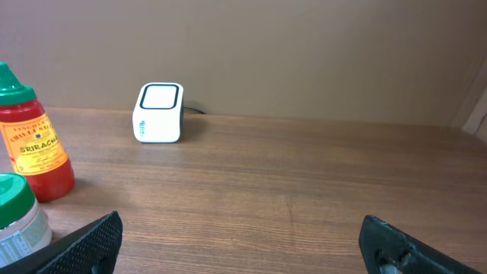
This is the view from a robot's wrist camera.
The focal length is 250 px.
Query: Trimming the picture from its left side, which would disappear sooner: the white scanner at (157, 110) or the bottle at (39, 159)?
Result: The bottle
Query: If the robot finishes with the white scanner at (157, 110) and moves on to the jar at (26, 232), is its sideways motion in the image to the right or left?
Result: Left
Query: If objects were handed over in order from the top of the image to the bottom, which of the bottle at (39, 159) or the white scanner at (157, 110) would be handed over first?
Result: The white scanner
